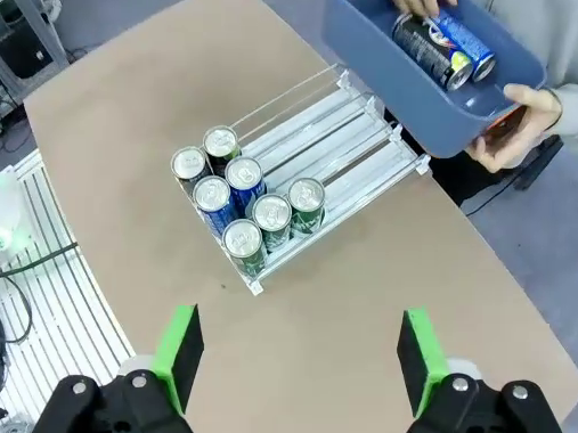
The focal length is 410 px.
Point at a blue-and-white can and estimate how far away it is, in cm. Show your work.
Position in the image: (244, 176)
Endpoints: (231, 192), (264, 180)
Size in the image = sqrt((264 - 231)^2 + (192 - 180)^2) = 35 px
Actual size: about 4.7 cm
Depth = focal length * actual size / size in the image = 410 * 4.7 / 35 = 55.1 cm
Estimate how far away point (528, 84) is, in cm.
46.8
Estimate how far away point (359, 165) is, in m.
0.717
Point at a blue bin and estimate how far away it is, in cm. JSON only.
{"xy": [445, 121], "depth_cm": 43.2}
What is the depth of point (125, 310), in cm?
63.6
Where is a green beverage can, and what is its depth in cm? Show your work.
Position in the image: (273, 210)
Endpoints: (259, 227), (291, 212)
Size in the image = sqrt((291 - 259)^2 + (227 - 212)^2) = 35 px
Actual size: about 4.7 cm
Depth = focal length * actual size / size in the image = 410 * 4.7 / 35 = 55.1 cm
